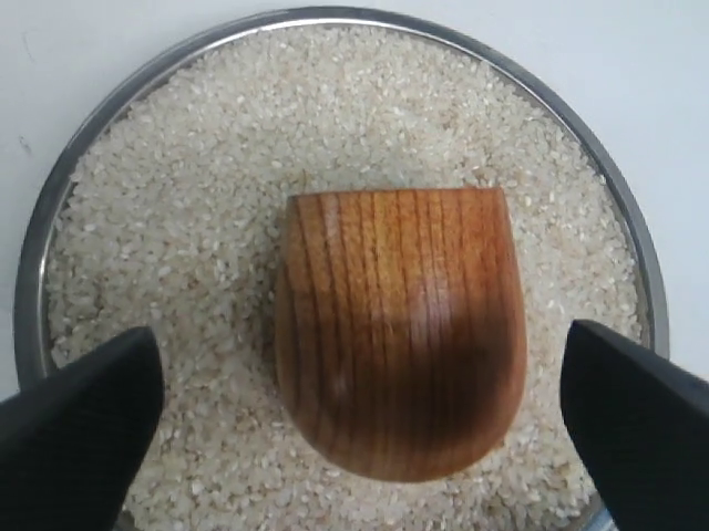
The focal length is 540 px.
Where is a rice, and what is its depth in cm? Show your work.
Location: (222, 166)
Edge pixels: (48, 278), (634, 278)
Span in pixels = 634 - 48 = 586 px
Actual span ≈ 20.8 cm
Distance from the camera = focal length × actual span / span in pixels = 540 × 20.8 / 586 = 19.2 cm
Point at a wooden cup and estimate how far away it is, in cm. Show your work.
Location: (399, 321)
Edge pixels: (396, 189), (404, 481)
Span in pixels = √((404 - 396)² + (481 - 189)²) = 292 px
Actual span ≈ 7.3 cm
Distance from the camera = focal length × actual span / span in pixels = 540 × 7.3 / 292 = 13.5 cm
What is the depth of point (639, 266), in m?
0.210
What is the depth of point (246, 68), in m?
0.212
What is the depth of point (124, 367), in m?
0.095
